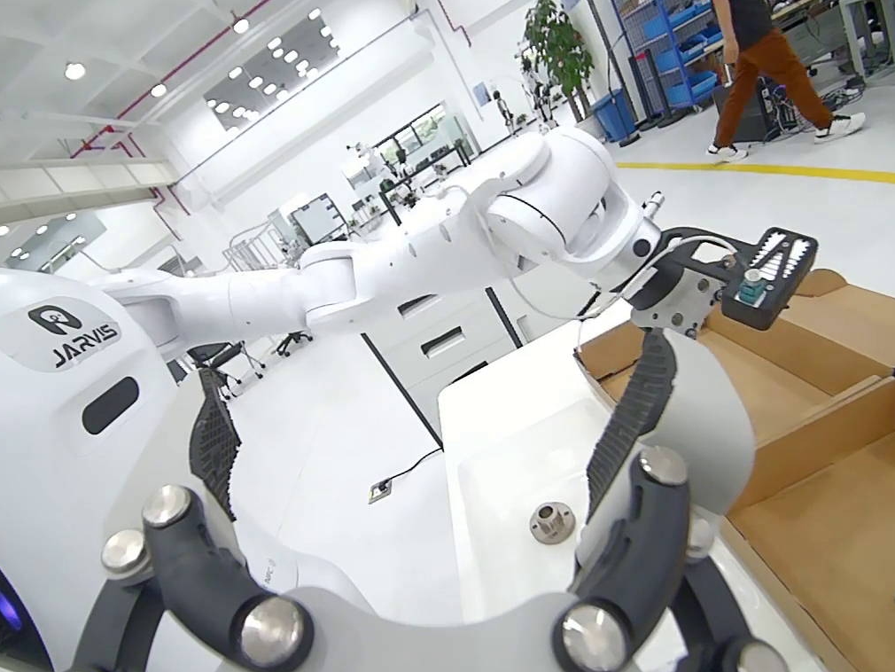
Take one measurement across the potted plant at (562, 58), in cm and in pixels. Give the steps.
Real size ≈ 43.8 cm
Endpoints: (545, 69), (584, 45)
Size in pixels = √((584 - 545)² + (69 - 45)²) = 46 px
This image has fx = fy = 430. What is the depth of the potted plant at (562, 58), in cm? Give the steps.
Depth = focal length × real size / size in pixels = 430 × 43.8 / 46 = 409.4 cm
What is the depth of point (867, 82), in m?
2.755
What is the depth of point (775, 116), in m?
2.826
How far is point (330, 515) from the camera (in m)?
2.038
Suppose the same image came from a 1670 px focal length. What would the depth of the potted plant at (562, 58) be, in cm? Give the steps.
Depth = focal length × real size / size in pixels = 1670 × 43.8 / 46 = 1590.1 cm
